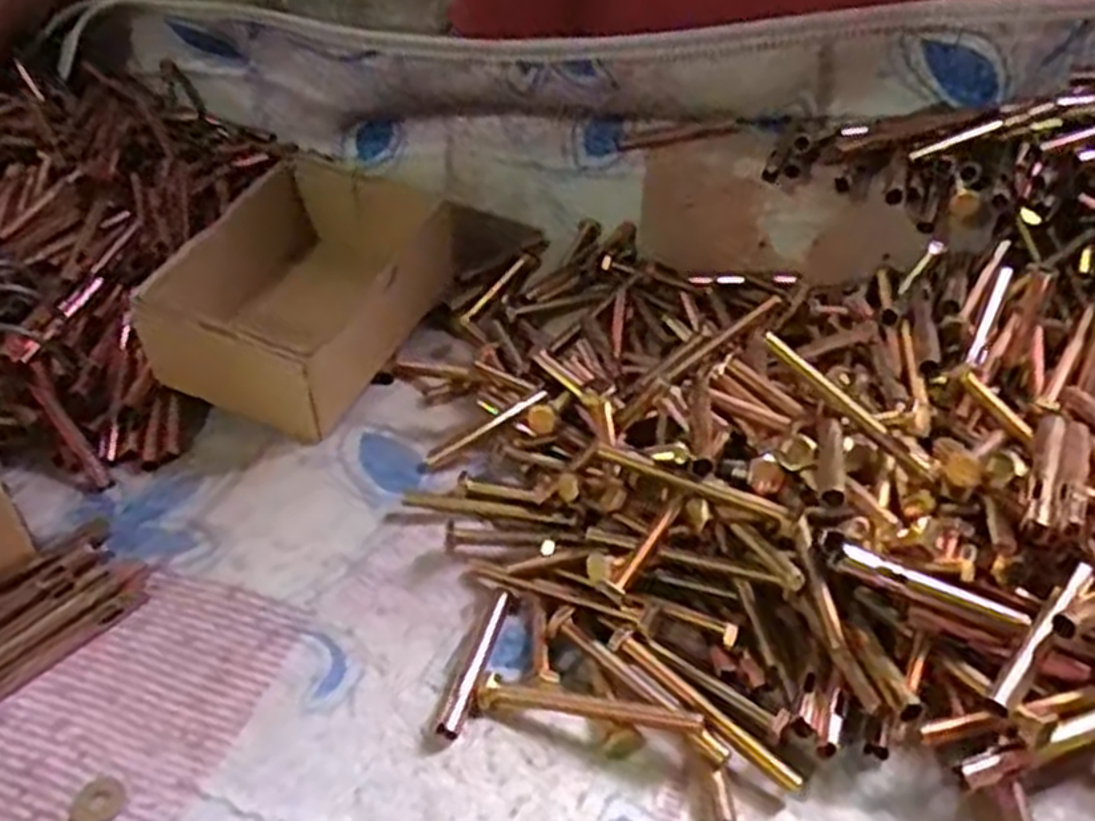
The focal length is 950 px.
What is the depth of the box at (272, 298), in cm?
63.0
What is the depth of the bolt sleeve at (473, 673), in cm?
46.3
